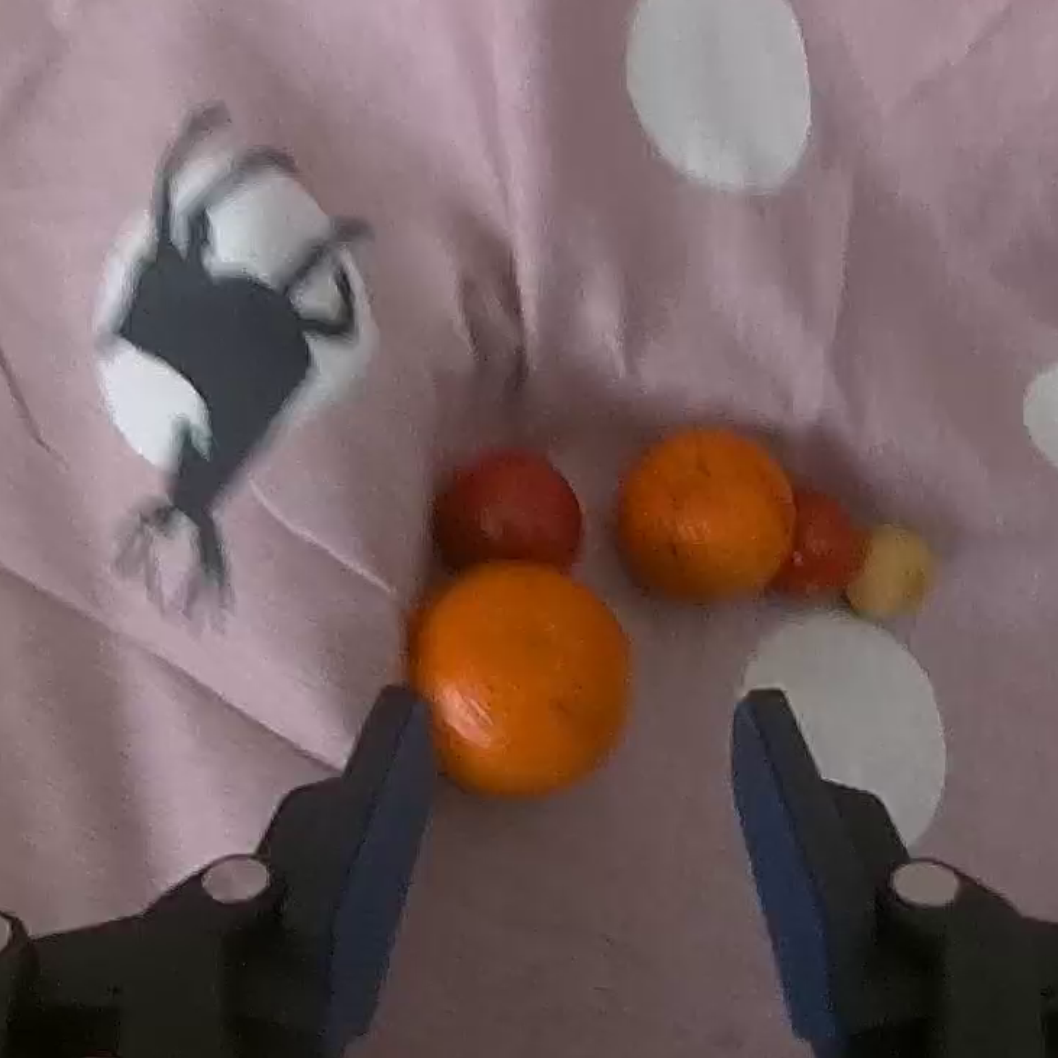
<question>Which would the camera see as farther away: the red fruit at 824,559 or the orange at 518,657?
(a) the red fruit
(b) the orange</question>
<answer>(a)</answer>
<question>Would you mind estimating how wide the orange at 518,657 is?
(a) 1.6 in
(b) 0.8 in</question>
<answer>(a)</answer>
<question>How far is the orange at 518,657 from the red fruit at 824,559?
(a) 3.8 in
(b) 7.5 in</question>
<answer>(a)</answer>
